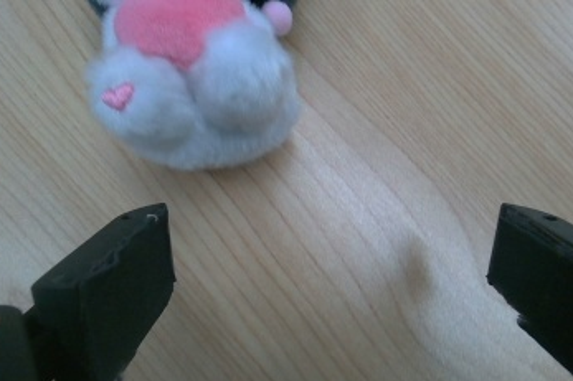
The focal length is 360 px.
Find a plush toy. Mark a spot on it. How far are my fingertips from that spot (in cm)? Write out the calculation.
Where the fingertips would meet: at (326, 225), depth: about 11.2 cm
Plush toy: at (195, 96), depth: about 9.4 cm
Forward = object depth - fingertip depth = 9.4 - 11.2 = -1.8 cm
Right of the fingertips: about -3.6 cm
Down from the fingertips: about -3.5 cm
Distance = sqrt(forward^2 + right^2 + down^2) = sqrt((-1.8)^2 + (-3.6)^2 + (-3.5)^2) = 5.3 cm
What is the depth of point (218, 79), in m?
0.09
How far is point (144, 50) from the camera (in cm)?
9.2
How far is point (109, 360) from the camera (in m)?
0.07
